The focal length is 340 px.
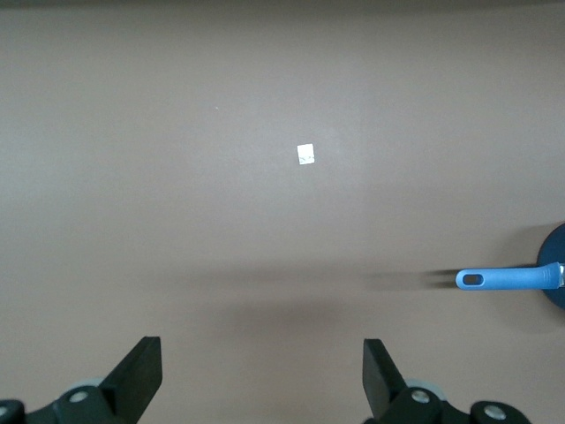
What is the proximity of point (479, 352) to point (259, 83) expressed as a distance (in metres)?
0.569

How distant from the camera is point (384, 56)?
541 millimetres

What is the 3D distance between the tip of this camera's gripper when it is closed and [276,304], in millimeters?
408

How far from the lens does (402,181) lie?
551mm

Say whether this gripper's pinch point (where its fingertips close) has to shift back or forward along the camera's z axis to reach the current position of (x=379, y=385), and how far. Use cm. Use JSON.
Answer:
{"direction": "back", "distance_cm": 4.2}

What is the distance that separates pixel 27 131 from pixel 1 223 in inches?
6.29

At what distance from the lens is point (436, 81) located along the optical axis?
542 millimetres

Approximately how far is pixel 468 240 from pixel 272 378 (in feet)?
1.296

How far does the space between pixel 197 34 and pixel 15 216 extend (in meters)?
0.423

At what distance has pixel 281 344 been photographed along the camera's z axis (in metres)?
0.566

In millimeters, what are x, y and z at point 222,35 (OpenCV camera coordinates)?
(-99, -287, 543)

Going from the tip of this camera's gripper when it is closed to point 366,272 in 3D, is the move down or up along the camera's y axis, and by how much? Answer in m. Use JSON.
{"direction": "down", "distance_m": 0.030}

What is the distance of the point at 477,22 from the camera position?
0.536 meters

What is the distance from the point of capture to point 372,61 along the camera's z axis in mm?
542

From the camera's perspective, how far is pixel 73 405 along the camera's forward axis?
0.100m

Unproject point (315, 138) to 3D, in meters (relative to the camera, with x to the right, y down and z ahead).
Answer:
(0.049, -0.124, 0.549)

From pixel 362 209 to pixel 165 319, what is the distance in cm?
37.2

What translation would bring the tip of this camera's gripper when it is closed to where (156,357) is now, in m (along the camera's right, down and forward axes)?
(-0.045, -0.001, -0.017)

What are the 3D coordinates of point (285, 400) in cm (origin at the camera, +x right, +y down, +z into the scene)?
(0.1, 31.0, 57.1)

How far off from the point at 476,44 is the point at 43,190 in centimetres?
73.8

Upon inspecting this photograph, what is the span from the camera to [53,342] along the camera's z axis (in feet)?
1.872

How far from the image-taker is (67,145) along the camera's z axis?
21.82 inches
